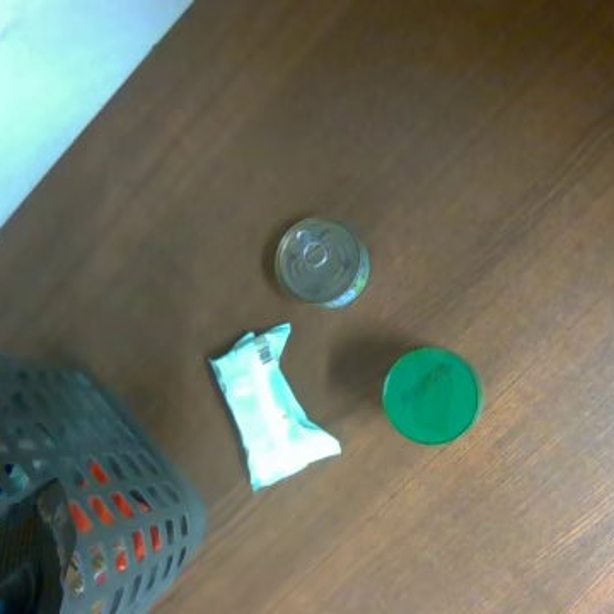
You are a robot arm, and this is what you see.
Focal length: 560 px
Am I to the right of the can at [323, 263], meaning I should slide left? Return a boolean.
true

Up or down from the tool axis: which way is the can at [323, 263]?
To aim directly at the can at [323, 263], the end effector must shift, in its own frame, down.

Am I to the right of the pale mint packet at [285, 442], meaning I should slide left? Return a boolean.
true

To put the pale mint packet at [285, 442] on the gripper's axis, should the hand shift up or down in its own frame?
Go down.

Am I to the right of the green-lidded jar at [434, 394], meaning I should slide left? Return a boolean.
false

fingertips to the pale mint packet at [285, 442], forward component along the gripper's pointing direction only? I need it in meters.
I'd say 0.292 m.

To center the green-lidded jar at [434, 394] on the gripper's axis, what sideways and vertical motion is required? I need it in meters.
Move the gripper 0.052 m right and 0.138 m down.

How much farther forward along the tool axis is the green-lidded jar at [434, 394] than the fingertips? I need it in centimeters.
The green-lidded jar at [434, 394] is 24.3 cm ahead.

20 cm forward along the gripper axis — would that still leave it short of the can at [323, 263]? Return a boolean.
true

